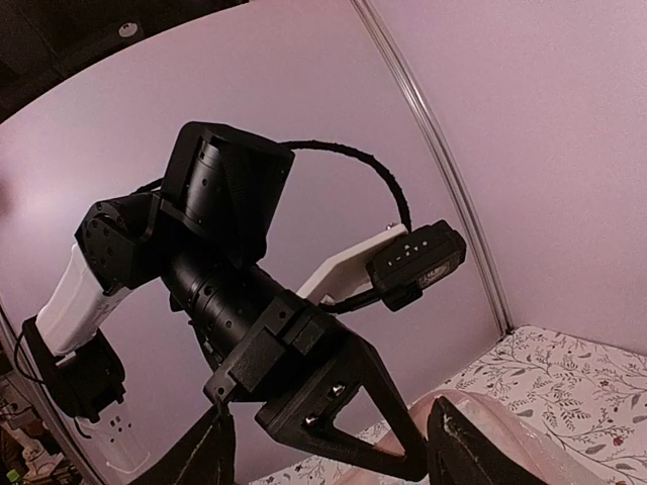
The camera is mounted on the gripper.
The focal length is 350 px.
If you measured straight from the spot at pixel <534, 205> to the spot at pixel <460, 372> with a ruler, what would you get in m? Roughly is fine.
0.37 m

Tell me how far into the scene the spot at pixel <302, 228> sits, measured from the camera. In m, please. Roughly is fine.
0.66 m

what is distance between the spot at pixel <593, 152> and the spot at pixel <123, 434>
In m, please. Roughly is fine.
0.75 m

